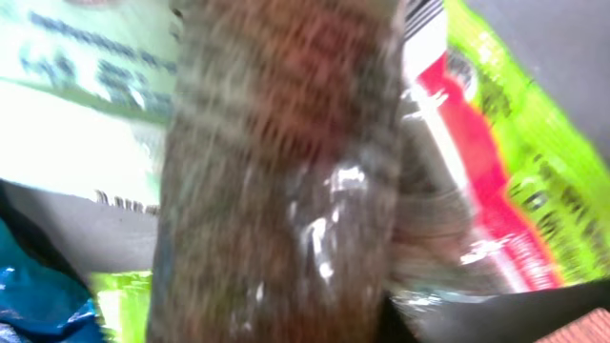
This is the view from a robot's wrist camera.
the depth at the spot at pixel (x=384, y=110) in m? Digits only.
0.061

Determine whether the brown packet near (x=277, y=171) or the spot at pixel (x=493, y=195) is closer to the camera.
brown packet near (x=277, y=171)

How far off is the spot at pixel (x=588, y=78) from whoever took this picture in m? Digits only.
0.082

